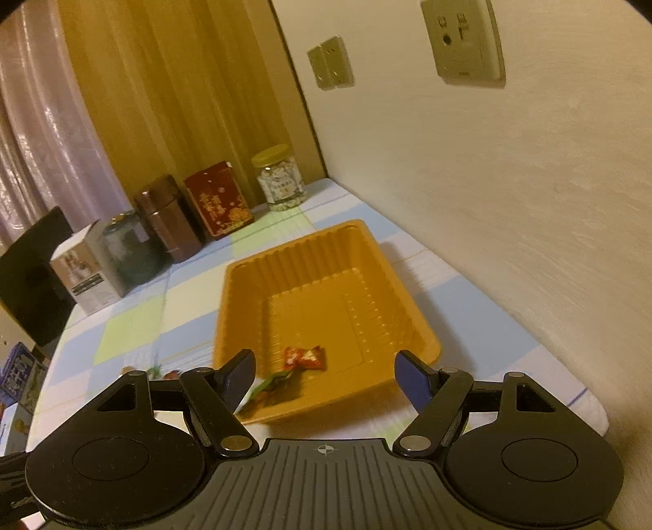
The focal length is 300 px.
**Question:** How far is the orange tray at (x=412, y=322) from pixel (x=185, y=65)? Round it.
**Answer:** It comes to 71 cm.

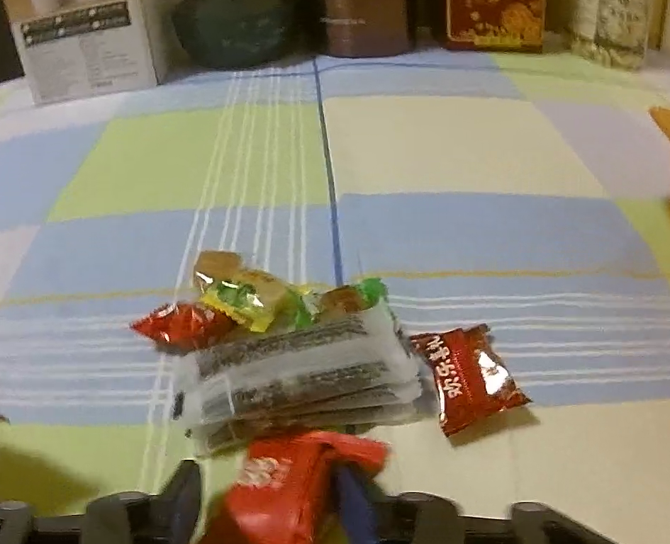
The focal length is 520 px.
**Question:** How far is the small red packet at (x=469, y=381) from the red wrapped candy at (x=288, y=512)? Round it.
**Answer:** It comes to 8 cm.

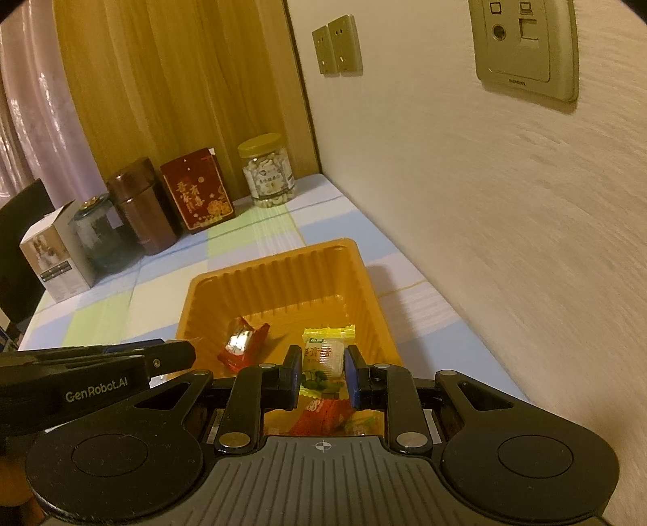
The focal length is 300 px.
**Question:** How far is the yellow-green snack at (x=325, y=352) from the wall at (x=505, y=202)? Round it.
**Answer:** It comes to 18 cm.

